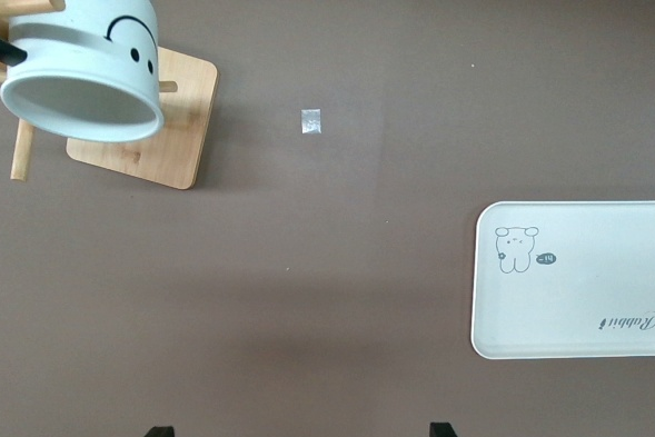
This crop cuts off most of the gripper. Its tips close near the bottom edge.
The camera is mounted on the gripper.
the wooden peg near (26,130) left/right from fingers ... Left by 21.4 centimeters
the black handle near (9,50) along-axis offset from the jaw tips ... 9.5 centimeters
gap fingertips the cup ... 24.8 centimeters
tool tip to the wooden peg near (26,130) along axis ... 16.2 centimeters
the black handle near (9,50) horizontal side vs hand ... Left
